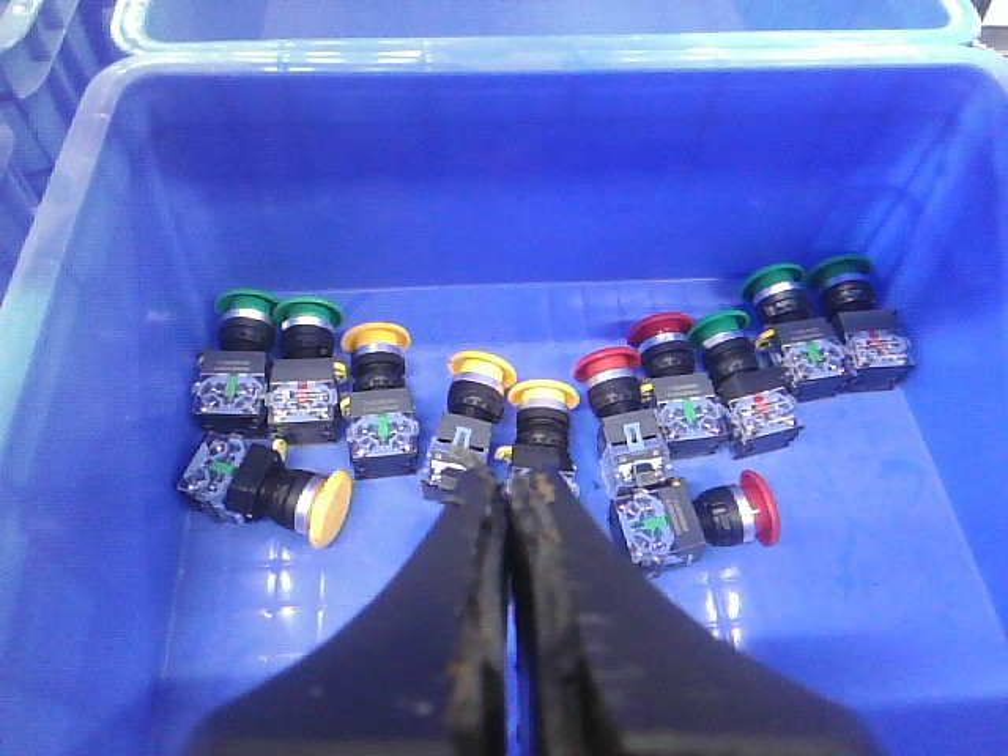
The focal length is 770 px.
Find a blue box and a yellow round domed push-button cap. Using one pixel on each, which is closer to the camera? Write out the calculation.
Blue box: at (509, 213), depth ≈ 42.8 cm
Yellow round domed push-button cap: at (326, 515), depth ≈ 36.8 cm
Compare the depths: 36.8 < 42.8
Answer: yellow round domed push-button cap
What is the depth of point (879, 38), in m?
0.380
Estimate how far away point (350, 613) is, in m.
0.370
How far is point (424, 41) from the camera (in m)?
0.359
